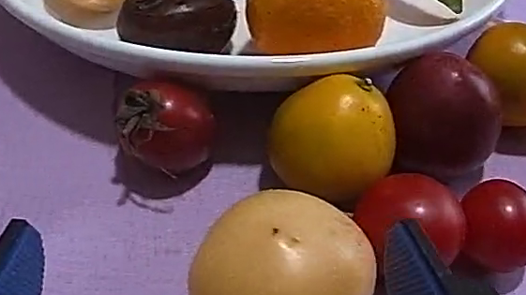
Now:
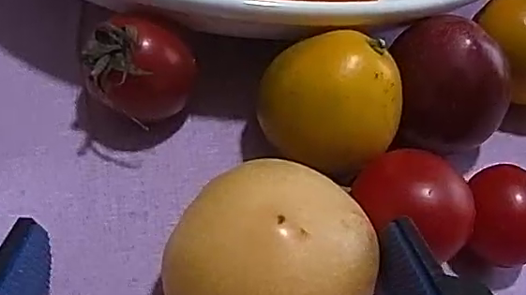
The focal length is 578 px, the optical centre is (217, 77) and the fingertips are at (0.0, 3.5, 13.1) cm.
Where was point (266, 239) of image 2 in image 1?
[265, 250]
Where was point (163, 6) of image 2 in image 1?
[182, 70]
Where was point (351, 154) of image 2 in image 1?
[348, 181]
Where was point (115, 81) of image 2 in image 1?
[144, 138]
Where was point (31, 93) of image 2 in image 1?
[75, 153]
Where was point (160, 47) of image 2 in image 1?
[182, 106]
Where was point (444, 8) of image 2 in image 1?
[437, 46]
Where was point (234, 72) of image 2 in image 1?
[249, 122]
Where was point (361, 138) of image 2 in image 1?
[355, 166]
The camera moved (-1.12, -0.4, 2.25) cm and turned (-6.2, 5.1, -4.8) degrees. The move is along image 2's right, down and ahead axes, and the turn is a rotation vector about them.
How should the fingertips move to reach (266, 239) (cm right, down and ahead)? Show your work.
Match in image 1: (265, 250)
Lens distortion: small
Corrected for the turn = (265, 250) rotated by (6.2, -5.1, 4.8) degrees = (201, 185)
Shift in x = 201 - 266 = -65 px
Pixels from centre = 201 - 217 = -16 px
Depth = (focal length * move right - pixels from centre * move ahead) / shift = (578 * (-1.12) - (-16) * 2.25) / (-65) = (-647.36 - (-36)) / (-65) = -611.36 / (-65) = 9.4 cm
Right of the camera = (x - centre x) * depth / focal length = (266 - 217) * 9.4 / 578 = 0.8 cm
Down from the camera = (y - centre y) * depth / focal length = (239 - 77) * 9.4 / 578 = 2.6 cm
Offset = (right, down, depth) - fingertips = (0.8, 2.6, 9.4) - (0.0, 3.5, 13.1) = (0.8, -0.9, -3.7) cm
If I closed now, would that point be between the fingertips? maybe
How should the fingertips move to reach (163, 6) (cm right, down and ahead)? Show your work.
Match in image 1: (182, 70)
Lens distortion: small
Corrected for the turn = (182, 70) rotated by (6.2, -5.1, 4.8) degrees = (133, 2)
Shift in x = 133 - 163 = -30 px
Pixels from centre = 133 - 217 = -84 px
Depth = (focal length * move right - pixels from centre * move ahead) / shift = (578 * (-1.12) - (-84) * 2.25) / (-30) = (-647.36 - (-189)) / (-30) = -458.36 / (-30) = 15.3 cm
Right of the camera = (x - centre x) * depth / focal length = (163 - 217) * 15.3 / 578 = -1.4 cm
Down from the camera = (y - centre y) * depth / focal length = (6 - 77) * 15.3 / 578 = -1.9 cm
Offset = (right, down, depth) - fingertips = (-1.4, -1.9, 15.3) - (0.0, 3.5, 13.1) = (-1.4, -5.4, 2.2) cm
If I closed now, would that point be between the fingertips? no
